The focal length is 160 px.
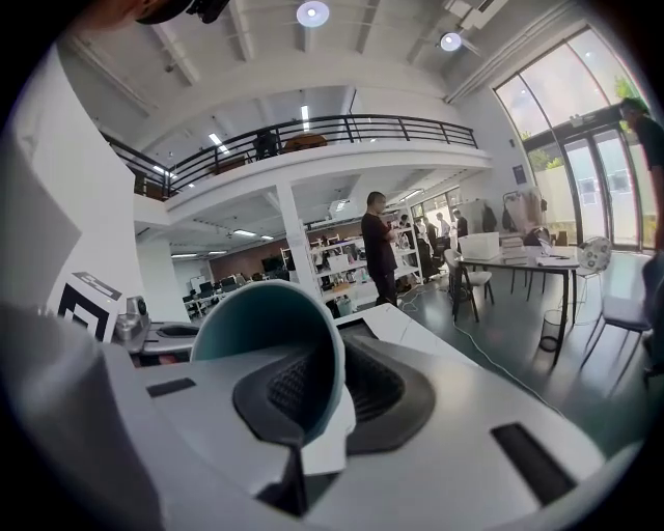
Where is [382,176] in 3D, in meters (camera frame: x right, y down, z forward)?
(1.132, -2.047, 3.510)

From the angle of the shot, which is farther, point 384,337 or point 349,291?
point 349,291

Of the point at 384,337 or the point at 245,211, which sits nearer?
the point at 384,337

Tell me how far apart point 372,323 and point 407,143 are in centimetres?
325.5

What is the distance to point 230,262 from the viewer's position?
6034 mm

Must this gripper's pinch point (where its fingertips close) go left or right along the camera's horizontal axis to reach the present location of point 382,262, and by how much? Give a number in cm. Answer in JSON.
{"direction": "right", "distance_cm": 58.7}

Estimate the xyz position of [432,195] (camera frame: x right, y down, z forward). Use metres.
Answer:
(3.726, -2.502, 5.281)

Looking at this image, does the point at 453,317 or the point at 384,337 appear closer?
the point at 384,337

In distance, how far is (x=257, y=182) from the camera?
2.250 m

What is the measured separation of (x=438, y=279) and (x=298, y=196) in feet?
12.470

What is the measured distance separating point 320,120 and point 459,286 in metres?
3.642

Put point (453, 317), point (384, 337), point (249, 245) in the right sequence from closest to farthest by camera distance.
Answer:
1. point (384, 337)
2. point (453, 317)
3. point (249, 245)

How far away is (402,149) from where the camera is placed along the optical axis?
242.8cm

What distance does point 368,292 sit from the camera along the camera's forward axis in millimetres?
3387

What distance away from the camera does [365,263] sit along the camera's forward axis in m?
2.625

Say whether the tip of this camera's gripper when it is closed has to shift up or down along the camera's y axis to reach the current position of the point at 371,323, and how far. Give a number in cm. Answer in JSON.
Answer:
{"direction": "down", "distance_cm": 25.5}

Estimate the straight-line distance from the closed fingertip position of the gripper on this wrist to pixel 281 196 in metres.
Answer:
2.613

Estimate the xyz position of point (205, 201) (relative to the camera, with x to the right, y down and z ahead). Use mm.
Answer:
(-2262, -1006, 2151)

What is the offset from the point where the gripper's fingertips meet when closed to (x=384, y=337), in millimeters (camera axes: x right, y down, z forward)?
(201, 263, 473)

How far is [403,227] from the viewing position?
2825mm

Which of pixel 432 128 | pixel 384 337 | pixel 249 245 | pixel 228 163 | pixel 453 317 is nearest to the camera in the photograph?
pixel 384 337

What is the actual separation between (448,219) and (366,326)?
6.146 metres

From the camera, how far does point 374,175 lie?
3350mm

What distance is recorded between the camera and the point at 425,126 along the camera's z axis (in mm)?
2695

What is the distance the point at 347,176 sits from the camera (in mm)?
3265

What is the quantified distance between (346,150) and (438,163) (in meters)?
1.972

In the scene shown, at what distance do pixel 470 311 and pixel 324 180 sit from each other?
3.531 metres
